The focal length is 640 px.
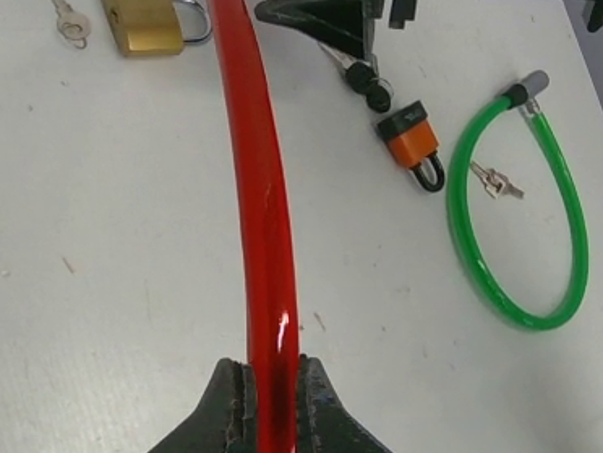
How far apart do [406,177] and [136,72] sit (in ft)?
0.745

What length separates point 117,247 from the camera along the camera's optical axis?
0.362 m

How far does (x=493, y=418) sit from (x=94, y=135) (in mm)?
362

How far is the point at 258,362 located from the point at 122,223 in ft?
0.854

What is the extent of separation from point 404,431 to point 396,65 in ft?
0.995

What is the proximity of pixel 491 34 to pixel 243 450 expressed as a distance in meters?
0.647

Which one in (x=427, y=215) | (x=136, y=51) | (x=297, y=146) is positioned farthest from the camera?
(x=427, y=215)

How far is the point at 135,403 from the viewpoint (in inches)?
13.32

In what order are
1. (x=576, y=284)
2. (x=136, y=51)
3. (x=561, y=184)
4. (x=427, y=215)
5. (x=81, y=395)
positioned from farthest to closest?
(x=561, y=184) → (x=576, y=284) → (x=427, y=215) → (x=136, y=51) → (x=81, y=395)

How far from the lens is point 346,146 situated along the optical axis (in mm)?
494

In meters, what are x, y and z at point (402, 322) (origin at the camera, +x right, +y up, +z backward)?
(0.075, -0.071, -0.471)

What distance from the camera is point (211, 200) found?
0.408 m

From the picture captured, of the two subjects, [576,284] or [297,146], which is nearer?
[297,146]

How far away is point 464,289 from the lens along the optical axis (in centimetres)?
52.1

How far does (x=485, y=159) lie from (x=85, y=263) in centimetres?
38.5

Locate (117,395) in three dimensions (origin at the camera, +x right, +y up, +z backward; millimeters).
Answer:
(-100, -91, -334)

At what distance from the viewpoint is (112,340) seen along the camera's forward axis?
342 mm

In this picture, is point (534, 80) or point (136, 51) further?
point (534, 80)

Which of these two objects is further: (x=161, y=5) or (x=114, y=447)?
(x=161, y=5)

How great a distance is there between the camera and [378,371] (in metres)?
0.443

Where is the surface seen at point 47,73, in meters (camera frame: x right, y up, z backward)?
(-0.147, 0.087, -0.371)

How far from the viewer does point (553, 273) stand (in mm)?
600

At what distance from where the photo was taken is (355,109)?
512mm
